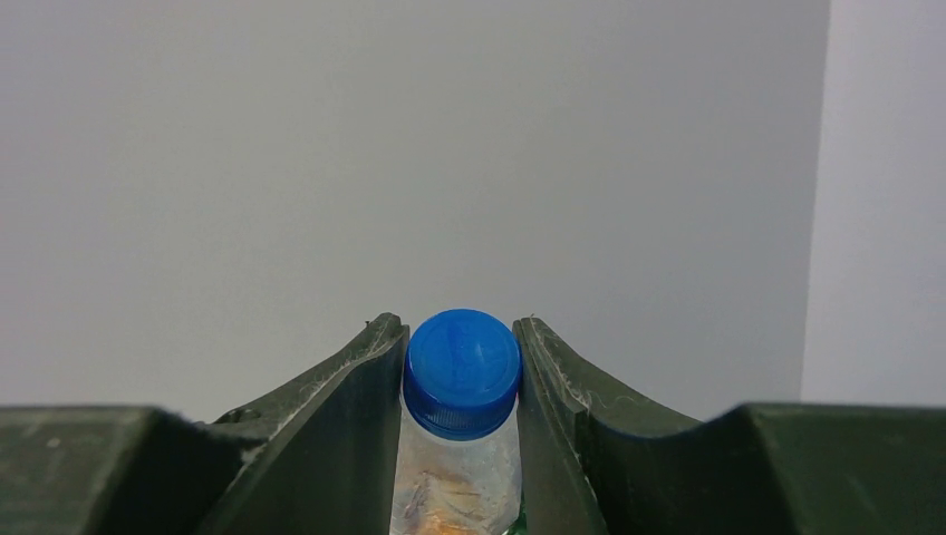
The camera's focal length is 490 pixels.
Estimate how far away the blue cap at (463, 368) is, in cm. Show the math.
Physical size ~ 3.0 cm
Edges: (455, 440), (470, 310)
Size in pixels = sqrt((470 - 455)**2 + (440 - 310)**2) = 131 px
Distance = focal length * physical size / size in pixels = 490 * 3.0 / 131 = 11.2 cm
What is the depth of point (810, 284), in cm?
50.0
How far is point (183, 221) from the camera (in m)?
0.375
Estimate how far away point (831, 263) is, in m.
0.468
